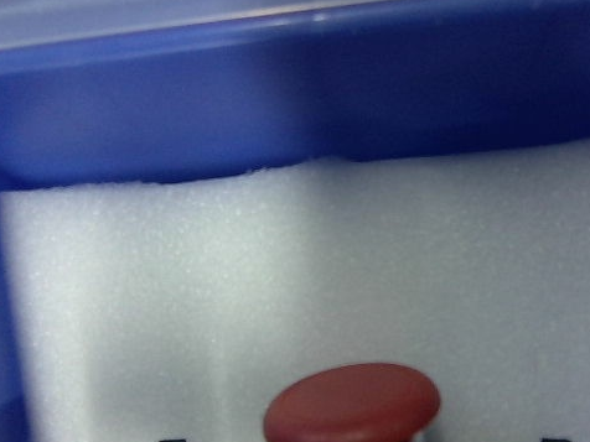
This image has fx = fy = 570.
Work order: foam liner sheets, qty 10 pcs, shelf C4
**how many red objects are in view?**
There is one red object in view.

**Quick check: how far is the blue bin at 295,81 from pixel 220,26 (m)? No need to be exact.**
0.02m

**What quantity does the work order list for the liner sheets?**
The work order lists 10 pcs.

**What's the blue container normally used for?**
It's normally used for holding or storing parts and other items.

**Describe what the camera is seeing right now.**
A close-up of a blue container lined with white foam-like material. A glossy red rounded object sits at the bottom edge of the frame, partly cut off. The image is a bit blurry, and there are small dark bits along the bottom edge.

